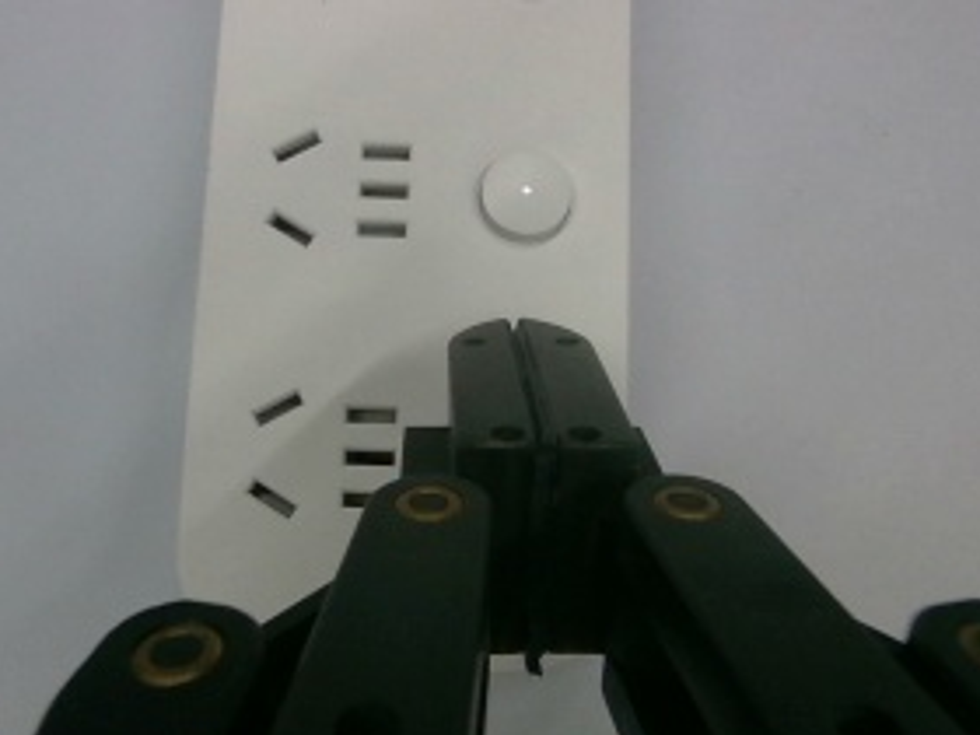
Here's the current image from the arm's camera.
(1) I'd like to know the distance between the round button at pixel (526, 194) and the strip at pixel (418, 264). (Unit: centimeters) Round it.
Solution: 2cm
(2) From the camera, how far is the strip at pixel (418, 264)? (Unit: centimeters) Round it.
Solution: 12cm
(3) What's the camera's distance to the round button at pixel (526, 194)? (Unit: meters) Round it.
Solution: 0.12m
